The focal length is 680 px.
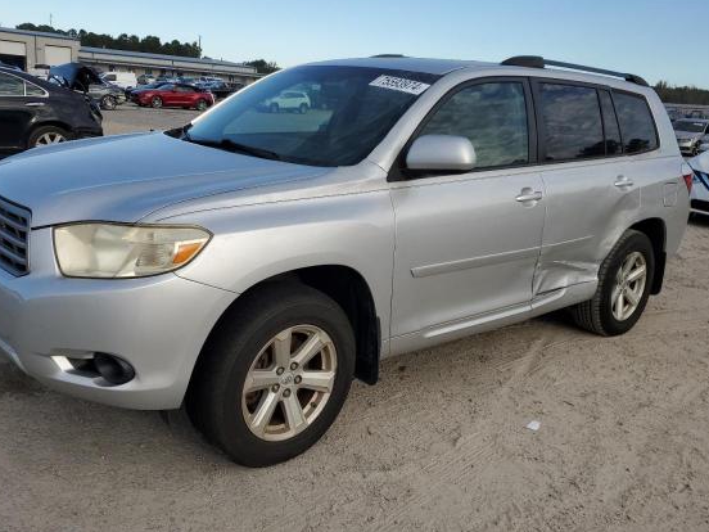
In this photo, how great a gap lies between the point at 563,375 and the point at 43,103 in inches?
339

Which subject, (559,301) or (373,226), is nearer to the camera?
(373,226)

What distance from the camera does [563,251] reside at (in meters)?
3.96

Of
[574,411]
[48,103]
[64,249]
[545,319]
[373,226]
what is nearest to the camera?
[64,249]

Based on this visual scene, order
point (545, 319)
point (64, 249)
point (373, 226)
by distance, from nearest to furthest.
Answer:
point (64, 249) < point (373, 226) < point (545, 319)

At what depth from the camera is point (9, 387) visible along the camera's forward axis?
334 cm

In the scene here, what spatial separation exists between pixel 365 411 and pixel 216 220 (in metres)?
1.41

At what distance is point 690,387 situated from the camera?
4019 mm

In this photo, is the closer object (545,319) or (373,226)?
(373,226)

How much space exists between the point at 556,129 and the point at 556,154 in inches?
6.2

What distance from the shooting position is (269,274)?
8.62ft

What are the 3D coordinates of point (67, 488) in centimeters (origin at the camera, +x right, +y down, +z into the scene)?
(-112, 87, 264)

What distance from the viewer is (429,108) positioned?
3.25m

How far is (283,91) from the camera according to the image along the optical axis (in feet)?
12.9

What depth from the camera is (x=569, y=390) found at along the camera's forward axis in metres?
3.87

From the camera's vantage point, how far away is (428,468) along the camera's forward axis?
9.79 ft

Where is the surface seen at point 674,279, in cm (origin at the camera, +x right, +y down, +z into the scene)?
(303, 13, 651)

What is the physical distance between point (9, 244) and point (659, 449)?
3029mm

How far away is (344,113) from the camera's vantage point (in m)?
3.40

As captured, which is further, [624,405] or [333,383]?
[624,405]

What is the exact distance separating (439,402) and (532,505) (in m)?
0.90

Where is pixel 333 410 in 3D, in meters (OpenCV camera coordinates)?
(-0.09, 0.64, 3.03)

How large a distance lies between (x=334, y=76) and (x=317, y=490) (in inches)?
85.7
